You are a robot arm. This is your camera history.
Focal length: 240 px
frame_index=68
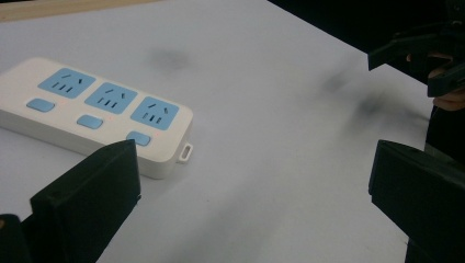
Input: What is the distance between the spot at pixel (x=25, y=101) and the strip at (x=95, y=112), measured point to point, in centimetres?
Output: 5.3
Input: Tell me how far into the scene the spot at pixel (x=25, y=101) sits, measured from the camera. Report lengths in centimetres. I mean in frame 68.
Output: 19.2
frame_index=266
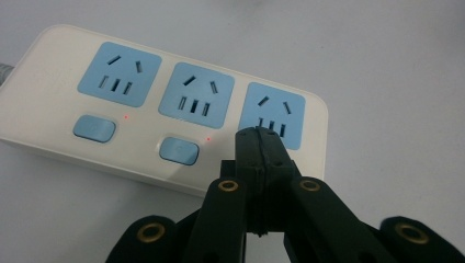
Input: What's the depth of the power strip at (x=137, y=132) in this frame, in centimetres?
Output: 11.6
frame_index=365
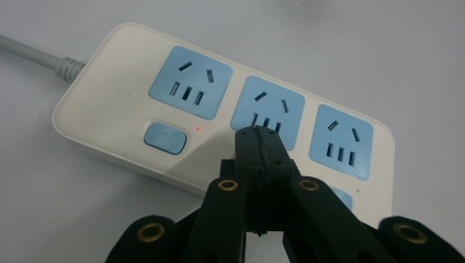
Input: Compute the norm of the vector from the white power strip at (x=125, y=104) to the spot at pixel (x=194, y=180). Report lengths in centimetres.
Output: 4.8
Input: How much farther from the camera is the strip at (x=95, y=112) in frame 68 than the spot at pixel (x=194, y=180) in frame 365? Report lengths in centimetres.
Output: 9.7
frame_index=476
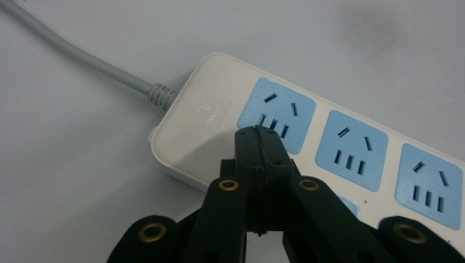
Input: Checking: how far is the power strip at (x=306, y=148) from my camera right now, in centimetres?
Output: 11.8
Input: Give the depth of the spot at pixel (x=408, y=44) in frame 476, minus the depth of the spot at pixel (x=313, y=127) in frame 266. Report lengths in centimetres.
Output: 6.5
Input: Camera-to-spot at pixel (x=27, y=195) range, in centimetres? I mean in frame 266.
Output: 12.4
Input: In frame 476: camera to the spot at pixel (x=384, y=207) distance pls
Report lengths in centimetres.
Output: 11.2
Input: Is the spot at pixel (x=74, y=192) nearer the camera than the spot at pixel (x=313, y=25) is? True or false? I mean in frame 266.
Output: True.
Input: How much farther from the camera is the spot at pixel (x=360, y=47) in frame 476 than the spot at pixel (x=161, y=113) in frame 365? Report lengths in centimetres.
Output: 7.6
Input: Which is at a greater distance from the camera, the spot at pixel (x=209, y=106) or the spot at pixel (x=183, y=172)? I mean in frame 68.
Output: spot at pixel (x=209, y=106)
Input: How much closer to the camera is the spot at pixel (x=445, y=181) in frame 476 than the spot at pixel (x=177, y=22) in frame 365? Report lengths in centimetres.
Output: 4.8
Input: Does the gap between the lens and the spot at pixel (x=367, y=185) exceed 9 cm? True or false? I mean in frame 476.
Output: True.
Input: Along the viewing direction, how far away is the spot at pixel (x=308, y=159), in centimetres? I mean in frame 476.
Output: 11.6
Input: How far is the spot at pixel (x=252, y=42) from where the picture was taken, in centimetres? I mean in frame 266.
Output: 18.6
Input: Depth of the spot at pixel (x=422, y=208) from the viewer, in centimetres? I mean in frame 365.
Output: 15.4
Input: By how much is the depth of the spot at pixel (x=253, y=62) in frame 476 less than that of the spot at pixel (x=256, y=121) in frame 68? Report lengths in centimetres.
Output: 11.8
